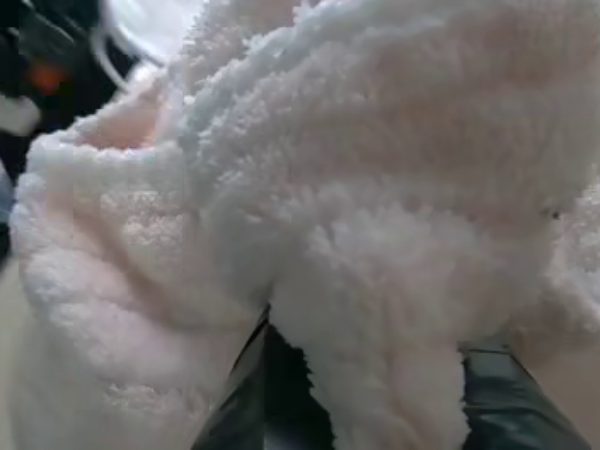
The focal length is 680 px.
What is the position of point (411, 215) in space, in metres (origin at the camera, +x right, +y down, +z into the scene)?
(0.010, -0.001, 0.061)

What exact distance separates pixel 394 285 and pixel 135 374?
0.178 ft

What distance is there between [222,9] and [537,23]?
0.158 ft

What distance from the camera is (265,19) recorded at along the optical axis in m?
0.09

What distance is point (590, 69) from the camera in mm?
59

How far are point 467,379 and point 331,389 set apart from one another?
0.041 ft

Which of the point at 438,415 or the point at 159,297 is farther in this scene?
the point at 159,297

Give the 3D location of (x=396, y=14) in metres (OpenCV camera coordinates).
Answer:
(0.009, -0.019, 0.061)

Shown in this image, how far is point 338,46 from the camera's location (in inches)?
2.50

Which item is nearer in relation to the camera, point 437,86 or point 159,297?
point 437,86

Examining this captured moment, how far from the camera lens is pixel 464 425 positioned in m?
0.06

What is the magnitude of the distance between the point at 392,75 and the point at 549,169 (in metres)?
0.02

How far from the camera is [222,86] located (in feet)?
0.24

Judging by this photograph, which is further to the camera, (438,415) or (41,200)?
(41,200)

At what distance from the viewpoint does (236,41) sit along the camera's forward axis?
0.09m

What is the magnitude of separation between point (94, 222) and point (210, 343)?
3.0 centimetres

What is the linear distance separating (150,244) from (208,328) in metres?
0.02

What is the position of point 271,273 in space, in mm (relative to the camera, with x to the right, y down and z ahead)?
(-3, 5, 65)

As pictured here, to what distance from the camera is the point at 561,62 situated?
0.194 ft

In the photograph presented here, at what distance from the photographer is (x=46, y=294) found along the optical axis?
0.10m

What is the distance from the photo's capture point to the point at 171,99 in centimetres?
11.4
